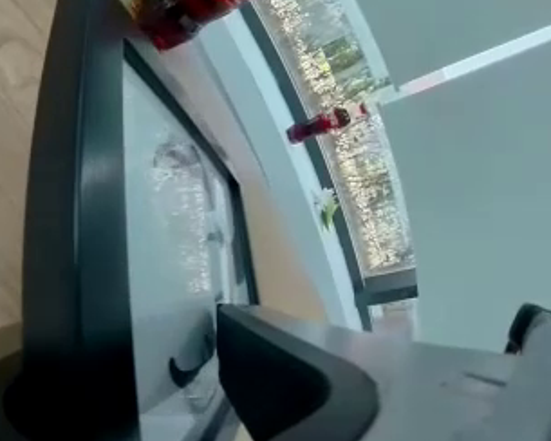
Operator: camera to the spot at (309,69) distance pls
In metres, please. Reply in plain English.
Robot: I'd estimate 0.995 meters.
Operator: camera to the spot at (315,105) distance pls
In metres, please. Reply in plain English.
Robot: I'd estimate 1.063 meters.
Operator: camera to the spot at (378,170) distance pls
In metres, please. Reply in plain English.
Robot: I'd estimate 1.136 meters.
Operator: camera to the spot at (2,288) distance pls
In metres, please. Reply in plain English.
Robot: I'd estimate 0.059 meters.
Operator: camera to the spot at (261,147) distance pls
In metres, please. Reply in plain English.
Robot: I'd estimate 0.818 meters.
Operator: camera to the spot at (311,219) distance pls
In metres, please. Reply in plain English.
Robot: I'd estimate 0.912 meters.
